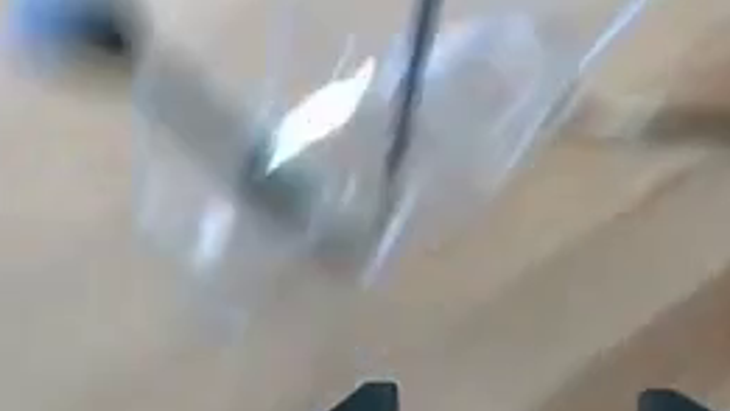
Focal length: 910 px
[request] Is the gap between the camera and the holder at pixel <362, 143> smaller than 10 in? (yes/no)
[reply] No
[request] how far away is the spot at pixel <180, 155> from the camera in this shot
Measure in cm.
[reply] 33.6 cm
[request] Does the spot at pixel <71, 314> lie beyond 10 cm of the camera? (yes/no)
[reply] Yes
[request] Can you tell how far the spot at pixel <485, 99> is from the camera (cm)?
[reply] 37.5 cm
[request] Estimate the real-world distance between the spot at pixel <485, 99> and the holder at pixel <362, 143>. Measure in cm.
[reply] 5.9 cm
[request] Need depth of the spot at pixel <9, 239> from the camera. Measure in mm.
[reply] 309 mm
